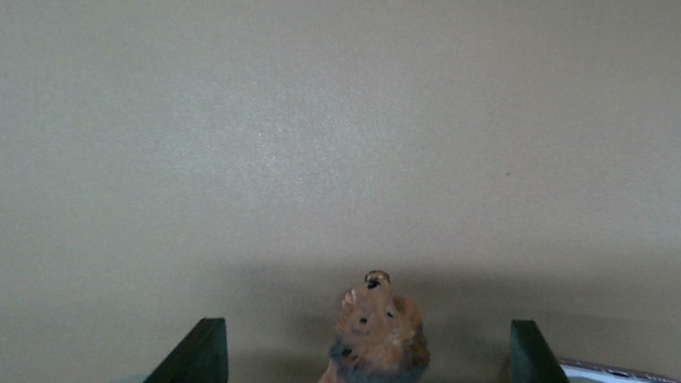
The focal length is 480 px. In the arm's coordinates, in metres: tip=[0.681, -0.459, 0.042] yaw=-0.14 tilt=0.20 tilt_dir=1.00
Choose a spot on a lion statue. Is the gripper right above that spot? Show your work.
Lion statue: at (370, 372)
Going straight down, the gripper lands at: (370, 330)
Offset right in the image: about 0.000 m
Offset up in the image: about -0.011 m
Image right, in the arm's axes = (cos(yaw), sin(yaw)) = (cos(-0.14), sin(-0.14)) = (0.990, -0.140)
Image up, in the arm's axes = (-sin(yaw), cos(yaw)) = (0.140, 0.990)
Move = offset right * image right + offset up * image up = 0.000 * (0.990, -0.140) + (-0.011) * (0.140, 0.990) = (-0.002, -0.011) m
Target = tip + move = (0.681, -0.459) + (-0.002, -0.011) = (0.679, -0.470) m
Distance to move = sqrt((-0.002)^2 + (-0.011)^2) = 0.011 m
Lined up (within 0.02 m)? 0.011 < 0.02, so yes
